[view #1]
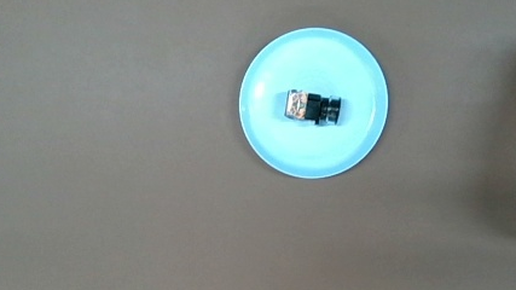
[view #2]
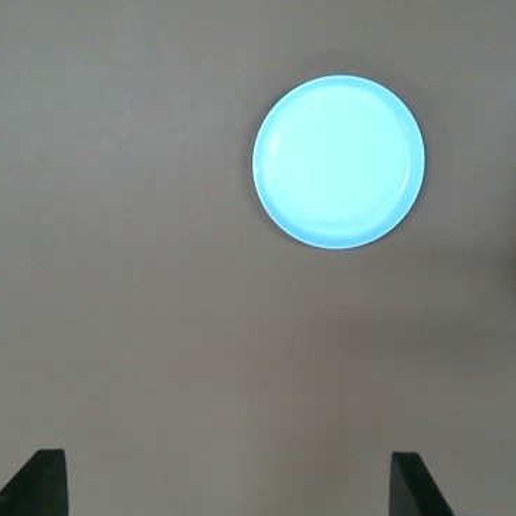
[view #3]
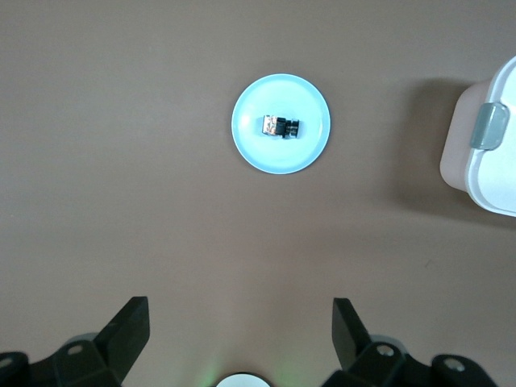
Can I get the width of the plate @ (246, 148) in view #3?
0.187m

